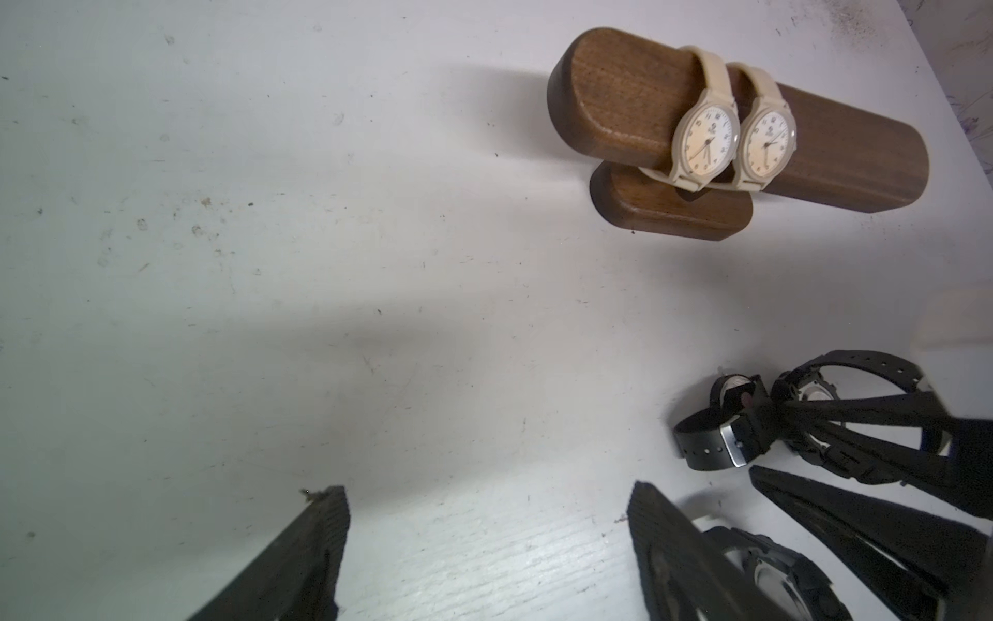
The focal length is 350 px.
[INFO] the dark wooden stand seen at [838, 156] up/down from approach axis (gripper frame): 7 cm up.
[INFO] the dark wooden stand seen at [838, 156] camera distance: 20 cm.
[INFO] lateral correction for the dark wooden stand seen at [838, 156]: Right.
